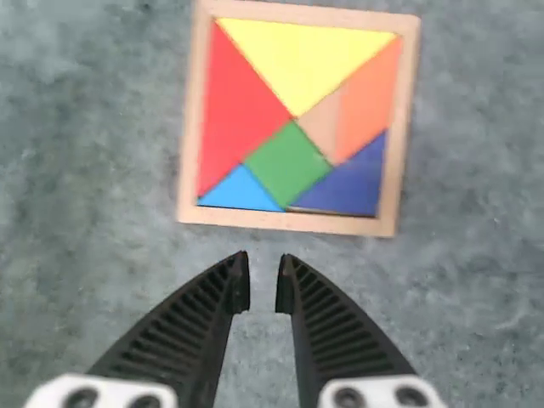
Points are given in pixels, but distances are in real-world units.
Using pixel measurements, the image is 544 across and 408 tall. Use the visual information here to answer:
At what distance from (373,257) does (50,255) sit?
188mm

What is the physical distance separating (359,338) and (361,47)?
0.17m

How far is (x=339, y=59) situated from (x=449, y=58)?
0.06m

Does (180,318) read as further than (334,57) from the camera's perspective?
No

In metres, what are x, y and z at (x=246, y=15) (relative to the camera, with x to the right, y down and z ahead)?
(-0.012, -0.103, 0.216)

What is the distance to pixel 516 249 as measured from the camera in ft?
0.72

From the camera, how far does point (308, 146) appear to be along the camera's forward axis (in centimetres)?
21.9

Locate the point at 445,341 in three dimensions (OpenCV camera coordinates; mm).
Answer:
(102, 81, 224)

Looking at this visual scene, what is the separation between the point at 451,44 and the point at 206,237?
17.5cm

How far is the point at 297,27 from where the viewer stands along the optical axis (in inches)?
8.40

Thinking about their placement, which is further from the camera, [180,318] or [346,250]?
[346,250]

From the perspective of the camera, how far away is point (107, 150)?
0.734 ft

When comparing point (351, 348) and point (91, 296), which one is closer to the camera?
point (351, 348)

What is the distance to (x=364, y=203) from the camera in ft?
0.72

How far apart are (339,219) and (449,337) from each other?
0.306ft

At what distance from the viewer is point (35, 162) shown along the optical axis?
226 mm

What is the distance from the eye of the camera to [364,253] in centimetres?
22.4

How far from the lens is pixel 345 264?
0.22m

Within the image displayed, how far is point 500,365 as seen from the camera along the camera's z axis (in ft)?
0.73

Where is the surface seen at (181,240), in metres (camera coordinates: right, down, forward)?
(-0.051, 0.024, 0.226)

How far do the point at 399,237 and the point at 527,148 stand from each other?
0.283ft
